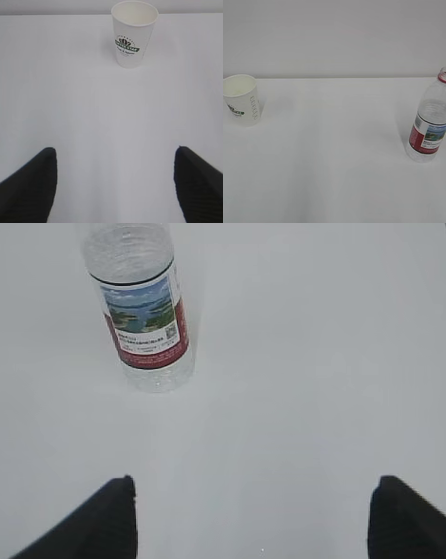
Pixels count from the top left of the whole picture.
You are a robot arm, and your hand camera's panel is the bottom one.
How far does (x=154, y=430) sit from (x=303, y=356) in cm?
15.8

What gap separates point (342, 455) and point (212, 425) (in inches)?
4.42

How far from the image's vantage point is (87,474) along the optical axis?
0.38m

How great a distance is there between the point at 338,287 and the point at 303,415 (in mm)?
176

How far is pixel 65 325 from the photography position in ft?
1.59

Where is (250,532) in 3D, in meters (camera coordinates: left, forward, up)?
(-0.020, 0.342, -0.103)

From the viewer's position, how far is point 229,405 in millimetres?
414

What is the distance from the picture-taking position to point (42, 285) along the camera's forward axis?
1.719 feet

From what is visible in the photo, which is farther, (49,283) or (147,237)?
(49,283)

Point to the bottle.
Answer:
[138,298]

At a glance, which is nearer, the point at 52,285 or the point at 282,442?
the point at 282,442

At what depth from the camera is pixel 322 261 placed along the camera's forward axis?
53.2 centimetres

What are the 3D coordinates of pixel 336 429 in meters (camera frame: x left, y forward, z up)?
(-0.096, 0.392, -0.033)

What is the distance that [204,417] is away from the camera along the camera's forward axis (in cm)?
40.7

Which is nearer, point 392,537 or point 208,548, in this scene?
point 392,537

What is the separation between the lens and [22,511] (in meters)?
0.36

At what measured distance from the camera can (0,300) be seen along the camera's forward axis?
20.13 inches

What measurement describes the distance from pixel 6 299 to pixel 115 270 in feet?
0.80
